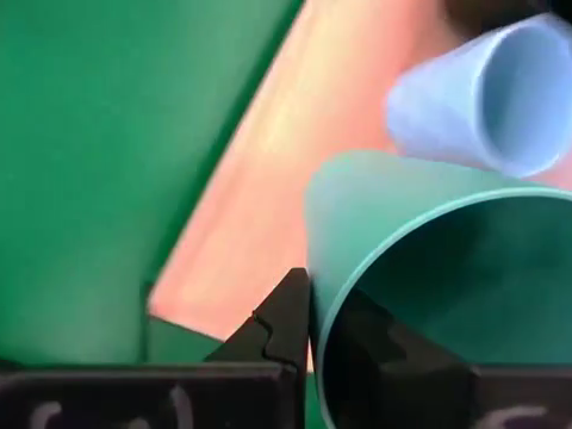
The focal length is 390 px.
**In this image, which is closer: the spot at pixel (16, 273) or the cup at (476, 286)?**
cup at (476, 286)

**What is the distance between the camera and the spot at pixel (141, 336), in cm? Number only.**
30.6

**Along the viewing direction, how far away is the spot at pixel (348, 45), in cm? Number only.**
28.4

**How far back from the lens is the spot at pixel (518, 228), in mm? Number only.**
120

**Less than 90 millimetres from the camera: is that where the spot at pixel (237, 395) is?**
yes

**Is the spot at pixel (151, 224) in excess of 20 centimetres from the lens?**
yes

